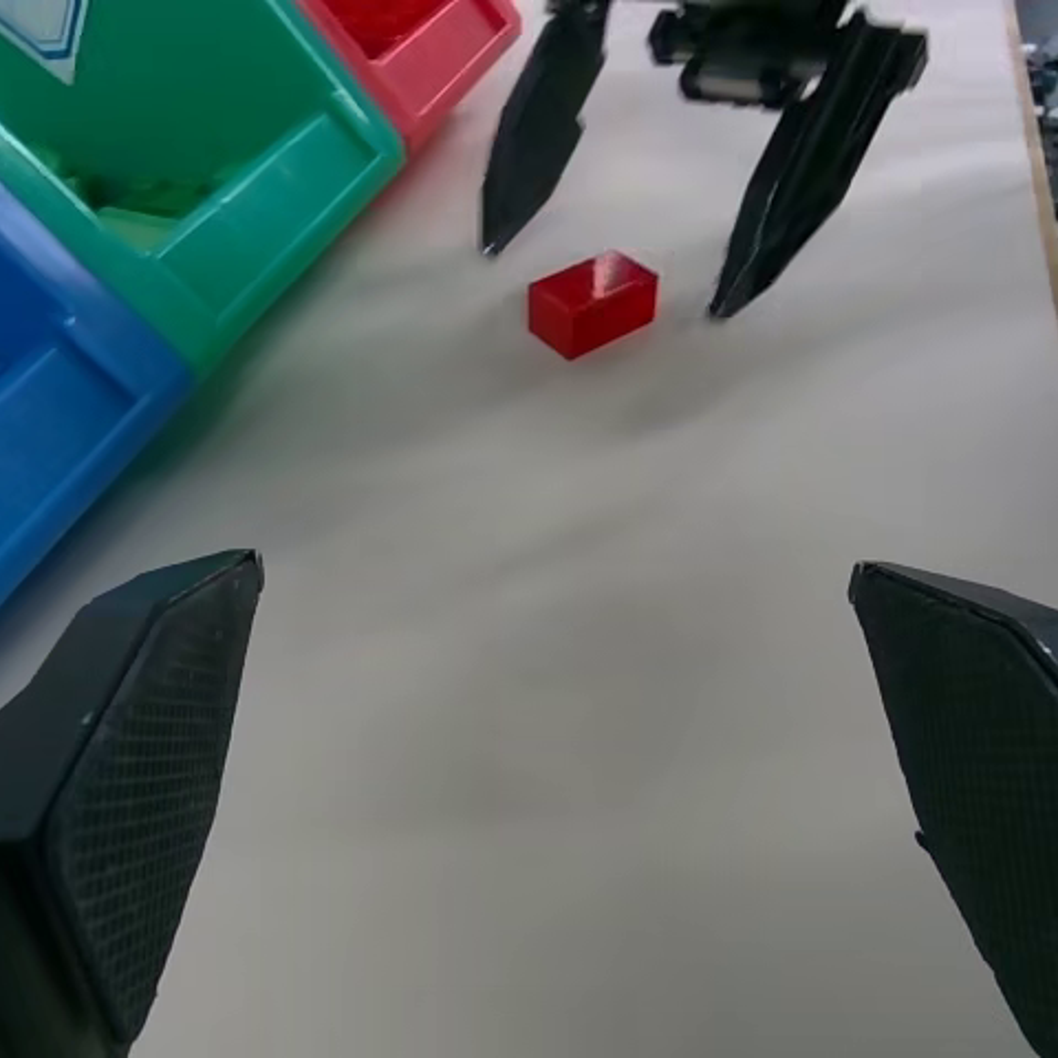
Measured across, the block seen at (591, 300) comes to 2.4cm.
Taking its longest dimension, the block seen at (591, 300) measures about 3.8cm.
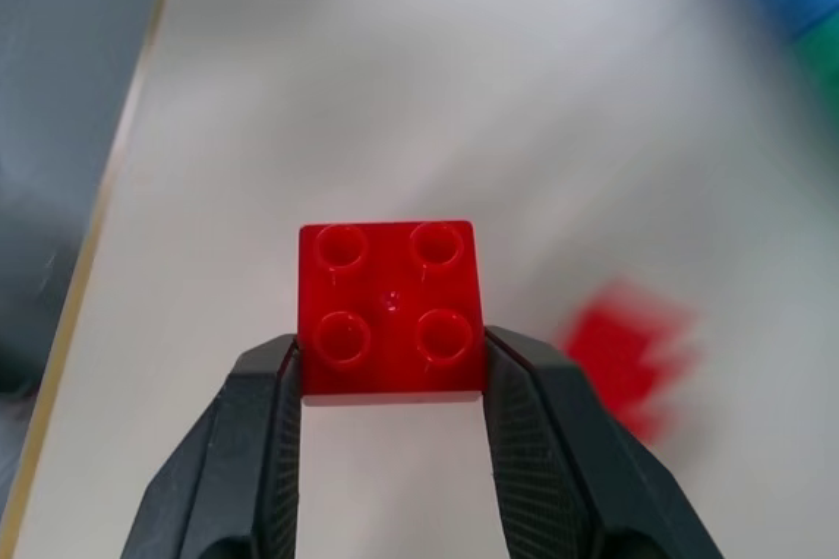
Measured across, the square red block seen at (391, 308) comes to 3.0cm.
